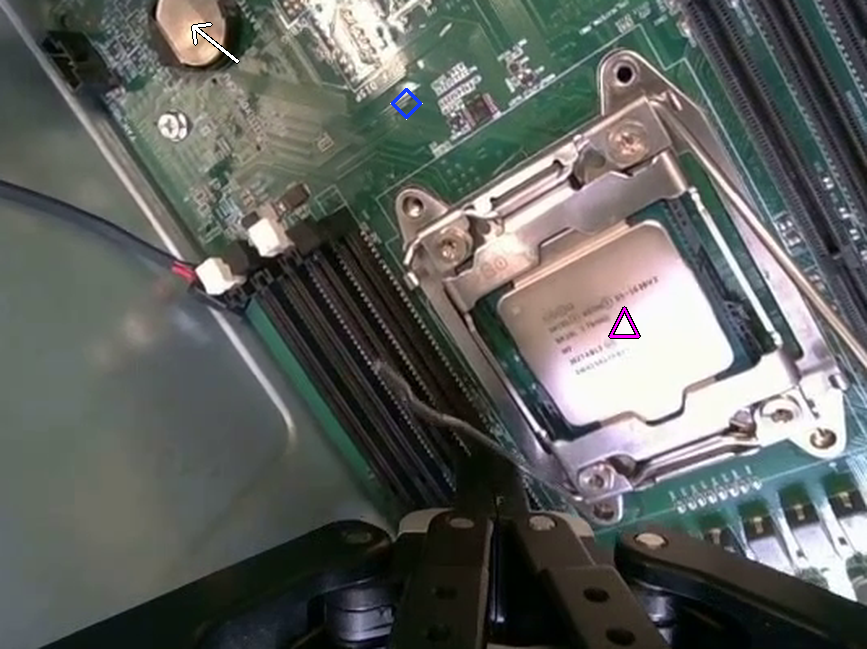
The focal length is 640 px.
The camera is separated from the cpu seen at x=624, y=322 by 145 millimeters.
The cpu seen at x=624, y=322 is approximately 43 millimeters in width.
